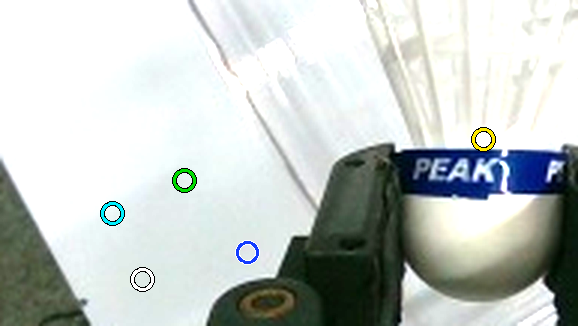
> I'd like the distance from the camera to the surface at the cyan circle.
23.8 centimeters from the camera.
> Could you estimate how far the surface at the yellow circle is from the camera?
Depth: 8.9 centimeters.
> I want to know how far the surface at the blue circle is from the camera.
I'd estimate 22.8 centimeters.
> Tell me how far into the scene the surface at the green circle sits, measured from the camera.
I'd say 23.5 centimeters.
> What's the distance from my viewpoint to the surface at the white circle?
23.3 centimeters, roughly.
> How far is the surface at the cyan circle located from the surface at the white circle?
It comes to 2.5 centimeters.
